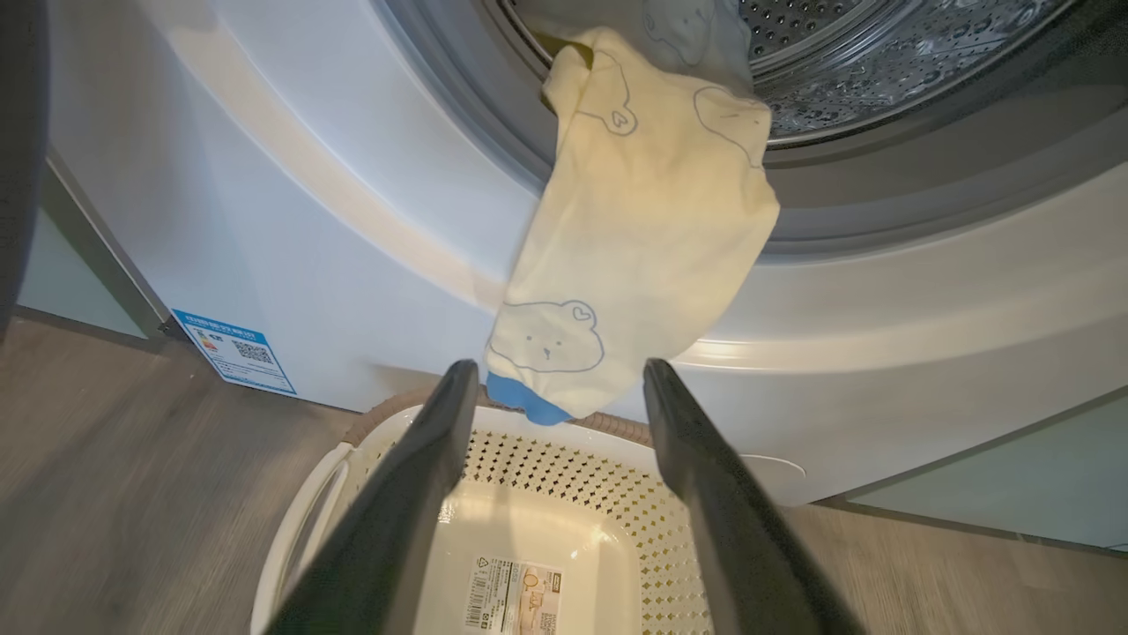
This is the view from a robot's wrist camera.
1. The cream garment located at column 659, row 208: how wide?
A: 2 centimeters
B: 5 centimeters
C: 10 centimeters
D: 1 centimeter
C: 10 centimeters
2. Which is farther away in this picture, the blue-white sticker or the cream garment located at column 659, row 208?
A: the cream garment
B: the blue-white sticker
B: the blue-white sticker
3. Along whichever side is longest, how long is the cream garment located at column 659, row 208?
A: 19 centimeters
B: 11 centimeters
A: 19 centimeters
